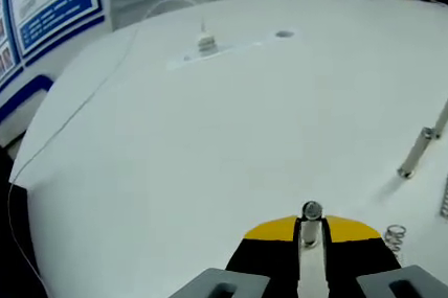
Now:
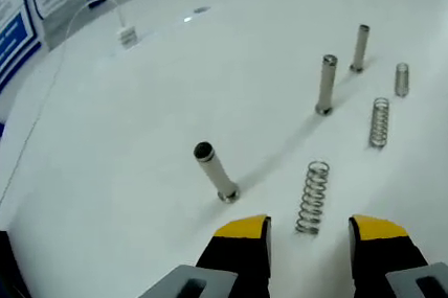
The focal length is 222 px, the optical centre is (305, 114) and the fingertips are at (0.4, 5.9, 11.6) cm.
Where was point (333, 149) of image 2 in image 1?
[409, 213]
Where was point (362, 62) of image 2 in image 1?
[442, 129]
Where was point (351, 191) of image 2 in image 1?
[418, 254]
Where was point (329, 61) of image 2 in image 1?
[426, 134]
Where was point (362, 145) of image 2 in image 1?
[434, 213]
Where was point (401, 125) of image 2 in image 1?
out of view
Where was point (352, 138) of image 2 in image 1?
[425, 205]
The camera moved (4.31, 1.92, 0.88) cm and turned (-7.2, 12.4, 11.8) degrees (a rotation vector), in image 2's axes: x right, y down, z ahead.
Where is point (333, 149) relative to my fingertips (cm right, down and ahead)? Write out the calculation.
Same point in image 1: (409, 213)
Lens distortion: too large to triangulate
Depth ≈ 18.2 cm
Right of the camera = (x - centre x) * depth / focal length = (333 - 305) * 18.2 / 222 = 2.3 cm
Down from the camera = (y - centre y) * depth / focal length = (149 - 114) * 18.2 / 222 = 2.9 cm
Offset = (right, down, depth) - fingertips = (2.3, 2.9, 18.2) - (0.4, 5.9, 11.6) = (1.9, -3.0, 6.6) cm
Between the fingers? no
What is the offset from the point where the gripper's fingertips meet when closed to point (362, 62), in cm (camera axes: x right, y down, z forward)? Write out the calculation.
Same point in image 1: (442, 129)
Lens distortion: too large to triangulate
Depth ≈ 24.9 cm
Right of the camera ≈ 6.6 cm
Down from the camera ≈ -6.1 cm
Offset = (right, down, depth) - fingertips = (6.6, -6.1, 24.9) - (0.4, 5.9, 11.6) = (6.2, -12.0, 13.3) cm
Between the fingers? no
